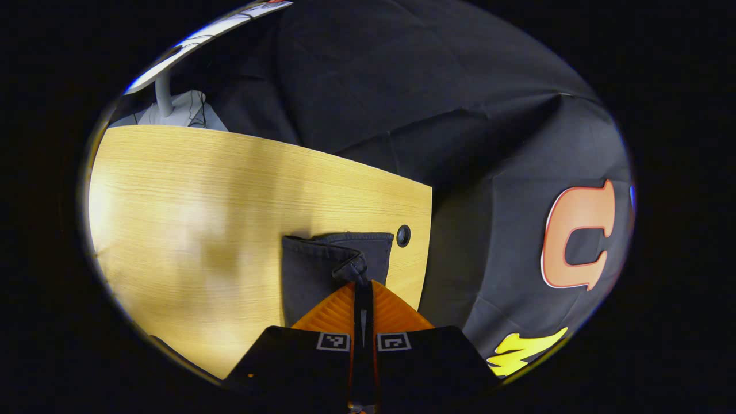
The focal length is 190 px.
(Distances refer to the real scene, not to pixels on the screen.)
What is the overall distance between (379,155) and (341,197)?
0.509 metres

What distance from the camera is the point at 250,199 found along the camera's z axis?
185 millimetres

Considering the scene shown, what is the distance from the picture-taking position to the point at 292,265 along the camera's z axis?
19.0 centimetres

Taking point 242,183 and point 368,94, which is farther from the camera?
point 368,94

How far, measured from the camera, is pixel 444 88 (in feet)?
1.311

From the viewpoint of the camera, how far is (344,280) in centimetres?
13.6

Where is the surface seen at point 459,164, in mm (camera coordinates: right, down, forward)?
(291, -163, 511)

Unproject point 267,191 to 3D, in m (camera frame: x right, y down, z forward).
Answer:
(-0.121, -0.027, 0.200)

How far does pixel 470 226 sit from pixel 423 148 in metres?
0.346

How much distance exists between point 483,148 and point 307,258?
0.564 meters

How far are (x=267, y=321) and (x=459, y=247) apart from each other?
0.520 metres

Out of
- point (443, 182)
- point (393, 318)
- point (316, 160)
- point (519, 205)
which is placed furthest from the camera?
point (443, 182)

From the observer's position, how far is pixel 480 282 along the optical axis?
0.432 m

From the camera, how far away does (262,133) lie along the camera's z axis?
0.590m

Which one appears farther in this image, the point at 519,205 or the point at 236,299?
the point at 519,205

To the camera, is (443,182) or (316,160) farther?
(443,182)

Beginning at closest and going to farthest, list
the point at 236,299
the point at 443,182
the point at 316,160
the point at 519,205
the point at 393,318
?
1. the point at 393,318
2. the point at 236,299
3. the point at 316,160
4. the point at 519,205
5. the point at 443,182

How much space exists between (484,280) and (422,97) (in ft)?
2.171

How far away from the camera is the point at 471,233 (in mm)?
469

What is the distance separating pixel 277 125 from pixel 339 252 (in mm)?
690

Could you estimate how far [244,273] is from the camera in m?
0.175

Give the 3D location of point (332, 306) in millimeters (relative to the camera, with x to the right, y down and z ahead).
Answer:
(-21, 68, 99)

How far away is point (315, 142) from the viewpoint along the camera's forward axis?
0.715 metres
